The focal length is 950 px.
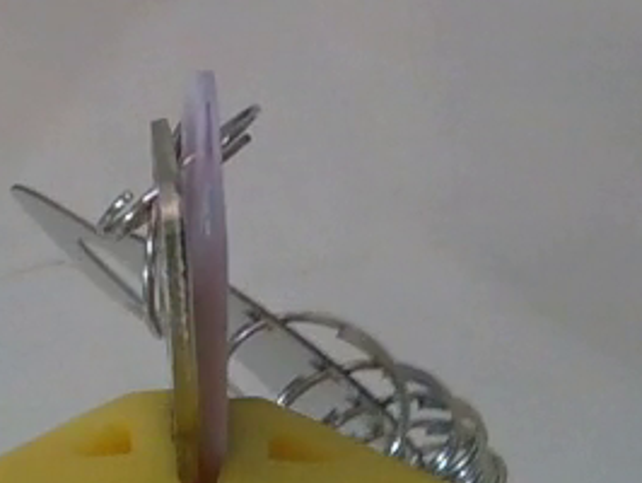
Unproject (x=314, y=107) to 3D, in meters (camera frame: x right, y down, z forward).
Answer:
(-0.003, -0.058, 0.409)

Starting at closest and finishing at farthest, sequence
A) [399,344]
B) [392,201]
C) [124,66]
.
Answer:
[399,344], [392,201], [124,66]

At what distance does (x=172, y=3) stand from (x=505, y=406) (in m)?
0.245

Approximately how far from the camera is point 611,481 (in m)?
0.323

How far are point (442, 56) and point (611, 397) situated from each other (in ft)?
0.503

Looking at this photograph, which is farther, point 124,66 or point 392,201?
point 124,66

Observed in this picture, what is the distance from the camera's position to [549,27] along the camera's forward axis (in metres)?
0.402

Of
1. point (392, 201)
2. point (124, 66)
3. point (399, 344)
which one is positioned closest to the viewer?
point (399, 344)

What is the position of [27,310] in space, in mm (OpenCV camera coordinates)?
(-123, 29, 394)

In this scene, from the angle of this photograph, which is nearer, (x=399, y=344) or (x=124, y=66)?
(x=399, y=344)

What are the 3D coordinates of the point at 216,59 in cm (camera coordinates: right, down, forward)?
(-4.9, -8.4, 43.2)

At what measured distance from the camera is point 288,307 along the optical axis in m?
0.370

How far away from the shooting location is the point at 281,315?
0.371 m

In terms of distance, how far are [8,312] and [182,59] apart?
0.459 feet

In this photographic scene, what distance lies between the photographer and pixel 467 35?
0.409 meters

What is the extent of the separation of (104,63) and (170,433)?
38.6 centimetres

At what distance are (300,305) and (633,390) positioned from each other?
117 millimetres

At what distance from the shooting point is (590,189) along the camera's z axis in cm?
36.8

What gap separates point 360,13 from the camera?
42.6cm

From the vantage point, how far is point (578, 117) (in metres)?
0.381

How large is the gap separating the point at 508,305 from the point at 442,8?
0.458ft

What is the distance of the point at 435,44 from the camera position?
1.345 ft
